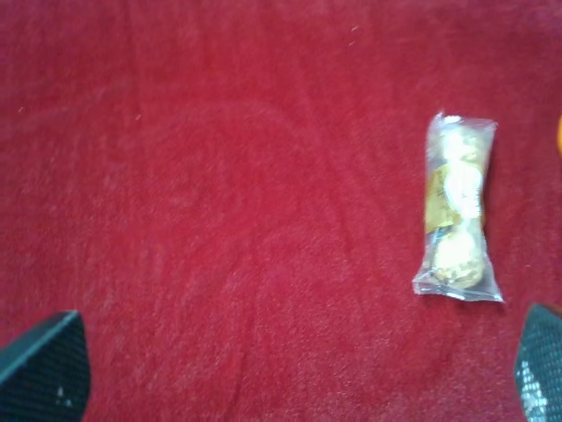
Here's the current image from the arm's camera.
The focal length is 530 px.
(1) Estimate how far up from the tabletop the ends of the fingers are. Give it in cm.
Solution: ~22.5 cm.
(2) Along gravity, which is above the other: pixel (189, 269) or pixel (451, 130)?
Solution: Pixel (451, 130).
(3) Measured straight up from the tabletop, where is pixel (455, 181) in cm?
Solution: ~3.6 cm.
